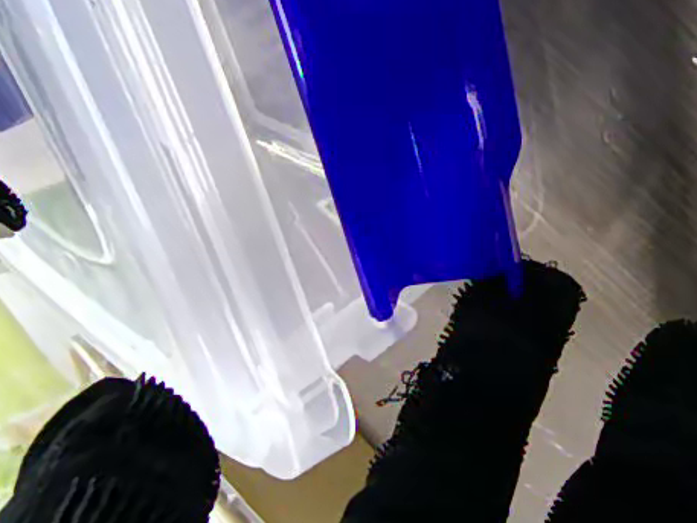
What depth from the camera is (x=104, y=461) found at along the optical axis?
0.311ft

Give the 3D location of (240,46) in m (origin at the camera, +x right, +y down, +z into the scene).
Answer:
(-0.014, -0.029, 0.114)

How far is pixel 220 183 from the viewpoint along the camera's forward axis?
0.126 m

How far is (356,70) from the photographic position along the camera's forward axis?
102 mm

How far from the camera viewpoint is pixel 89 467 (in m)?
0.095

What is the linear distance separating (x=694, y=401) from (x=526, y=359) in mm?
24

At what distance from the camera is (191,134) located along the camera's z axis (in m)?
0.121

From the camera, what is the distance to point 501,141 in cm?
10.5

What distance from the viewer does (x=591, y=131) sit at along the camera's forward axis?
0.144 meters

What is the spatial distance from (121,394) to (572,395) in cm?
12.2

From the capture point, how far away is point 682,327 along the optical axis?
0.407ft

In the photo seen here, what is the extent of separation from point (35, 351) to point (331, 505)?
36.7 cm

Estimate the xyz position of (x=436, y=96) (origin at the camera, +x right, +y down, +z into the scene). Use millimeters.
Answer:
(11, -20, 103)

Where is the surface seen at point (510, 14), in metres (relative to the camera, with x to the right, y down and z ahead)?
(0.029, -0.044, 0.144)

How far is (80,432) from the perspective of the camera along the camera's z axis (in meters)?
0.100
